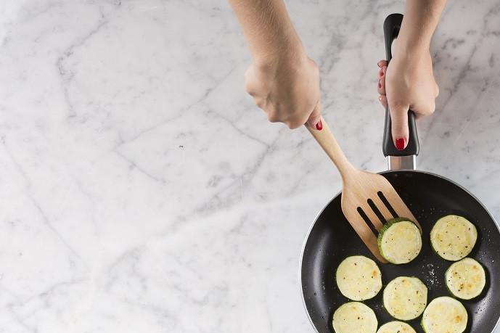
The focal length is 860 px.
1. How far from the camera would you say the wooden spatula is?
981 mm
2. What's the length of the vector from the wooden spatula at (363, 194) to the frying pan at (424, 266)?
112 mm
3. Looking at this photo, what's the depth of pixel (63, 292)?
1042 mm
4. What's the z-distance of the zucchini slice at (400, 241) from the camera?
979 mm
